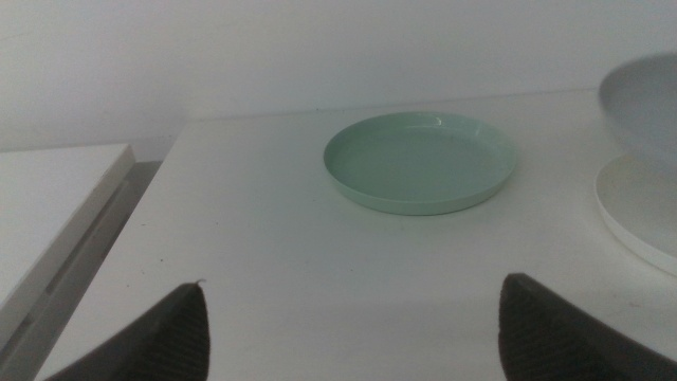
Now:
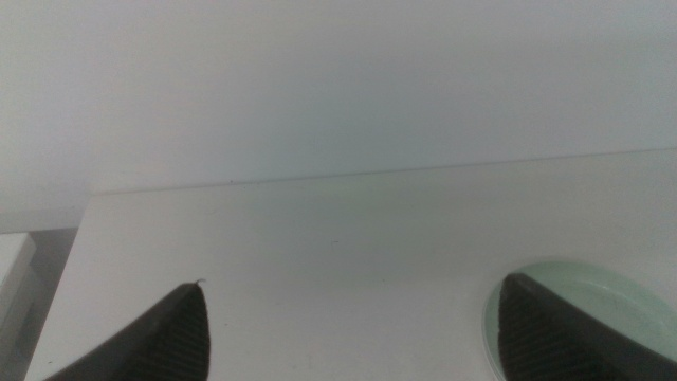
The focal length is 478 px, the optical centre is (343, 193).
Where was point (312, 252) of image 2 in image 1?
[395, 150]
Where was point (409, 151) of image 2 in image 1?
[496, 75]
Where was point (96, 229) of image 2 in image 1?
[185, 140]
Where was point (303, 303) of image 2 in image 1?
[386, 183]
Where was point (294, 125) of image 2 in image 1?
[376, 41]
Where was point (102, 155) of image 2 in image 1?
[194, 74]
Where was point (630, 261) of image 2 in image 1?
out of view
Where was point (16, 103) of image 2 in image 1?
[123, 15]
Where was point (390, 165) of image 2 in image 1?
[475, 92]
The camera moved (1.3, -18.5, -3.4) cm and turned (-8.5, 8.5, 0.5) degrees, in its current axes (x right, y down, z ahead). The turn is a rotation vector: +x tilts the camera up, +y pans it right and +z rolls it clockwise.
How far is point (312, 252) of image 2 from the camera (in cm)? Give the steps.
Match in image 1: (395, 150)
Lens distortion: small
Without the rotation = (395, 150) rotated by (8.5, -8.5, -0.5) degrees = (323, 77)
Parallax in y = 77 - 252 = -175 px
Pixels from centre = 77 - 193 = -116 px
Depth = (focal length × move down - pixels from centre × move ahead) / parallax = (478 × (-18.5) - (-116) × (-3.4)) / (-175) = (-8843 - 394.4) / (-175) = -9237.4 / (-175) = 52.8 cm
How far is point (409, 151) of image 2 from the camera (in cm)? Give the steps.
Match in image 1: (496, 75)
Lens distortion: small
Without the rotation = (496, 75) rotated by (8.5, -8.5, -0.5) degrees = (425, 1)
Parallax in y = 1 - 151 = -150 px
Pixels from centre = 1 - 193 = -192 px
Depth = (focal length × move down - pixels from centre × move ahead) / parallax = (478 × (-18.5) - (-192) × (-3.4)) / (-150) = (-8843 - 652.8) / (-150) = -9495.8 / (-150) = 63.3 cm
